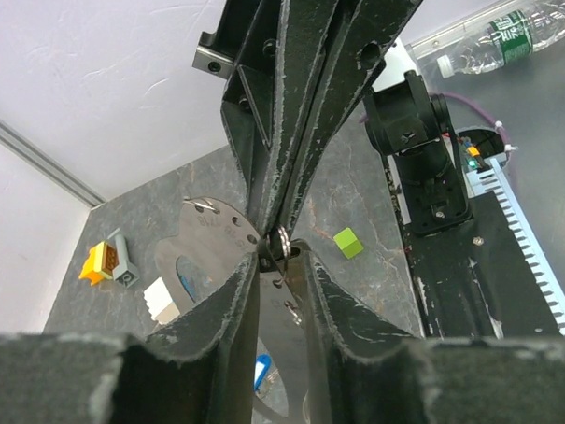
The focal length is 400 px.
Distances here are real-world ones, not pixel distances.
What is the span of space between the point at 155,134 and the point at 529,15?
2.278 feet

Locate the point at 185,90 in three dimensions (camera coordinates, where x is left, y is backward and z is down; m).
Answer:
(0.189, -0.786, -0.238)

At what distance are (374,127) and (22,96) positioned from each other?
724mm

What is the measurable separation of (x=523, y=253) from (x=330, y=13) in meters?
0.380

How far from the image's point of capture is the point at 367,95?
1.454ft

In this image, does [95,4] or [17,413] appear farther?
[95,4]

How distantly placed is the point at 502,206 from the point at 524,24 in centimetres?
26.0

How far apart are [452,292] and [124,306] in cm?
53.1

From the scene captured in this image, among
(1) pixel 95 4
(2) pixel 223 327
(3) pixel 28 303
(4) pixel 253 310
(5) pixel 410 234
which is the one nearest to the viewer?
(2) pixel 223 327

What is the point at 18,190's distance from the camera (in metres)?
0.854

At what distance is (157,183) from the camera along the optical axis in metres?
0.887

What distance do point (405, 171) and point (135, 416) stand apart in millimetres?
498

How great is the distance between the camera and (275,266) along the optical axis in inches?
5.76

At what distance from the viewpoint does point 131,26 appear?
69.4 centimetres

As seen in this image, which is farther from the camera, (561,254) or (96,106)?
(96,106)

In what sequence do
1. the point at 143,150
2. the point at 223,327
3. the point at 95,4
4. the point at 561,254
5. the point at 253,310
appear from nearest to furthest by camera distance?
the point at 223,327 < the point at 253,310 < the point at 561,254 < the point at 95,4 < the point at 143,150

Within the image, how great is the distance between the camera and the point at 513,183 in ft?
1.522

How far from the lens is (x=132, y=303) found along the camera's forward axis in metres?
0.689

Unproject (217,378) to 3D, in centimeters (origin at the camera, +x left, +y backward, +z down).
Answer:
(1.0, -6.2, 2.6)

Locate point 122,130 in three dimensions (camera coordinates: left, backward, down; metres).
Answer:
(0.340, -0.859, -0.174)

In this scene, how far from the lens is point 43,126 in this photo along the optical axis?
850mm

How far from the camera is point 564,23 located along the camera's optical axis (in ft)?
1.709

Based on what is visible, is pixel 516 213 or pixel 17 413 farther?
pixel 516 213
